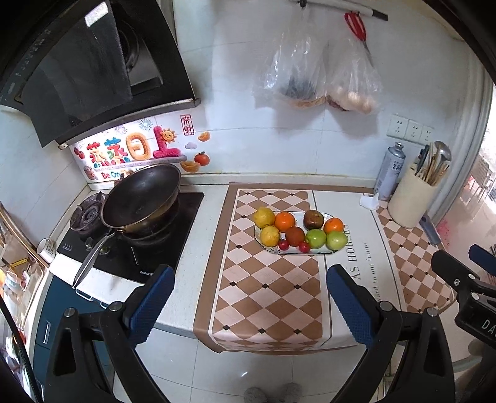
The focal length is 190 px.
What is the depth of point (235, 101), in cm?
53.7
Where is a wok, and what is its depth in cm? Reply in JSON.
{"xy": [140, 200], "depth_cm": 63.0}
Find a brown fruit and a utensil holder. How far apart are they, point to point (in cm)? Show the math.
Brown fruit: pixel (295, 235), depth ≈ 50.4 cm
Utensil holder: pixel (412, 197), depth ≈ 46.7 cm
Difference across the image ≈ 44.3 cm
Depth difference = 50.4 − 46.7 = 3.7 cm
Distance = √(difference across the image² + depth difference²) = √(44.3² + 3.7²) = 44.5 cm
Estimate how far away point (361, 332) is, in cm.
6.5
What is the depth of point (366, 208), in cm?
62.4
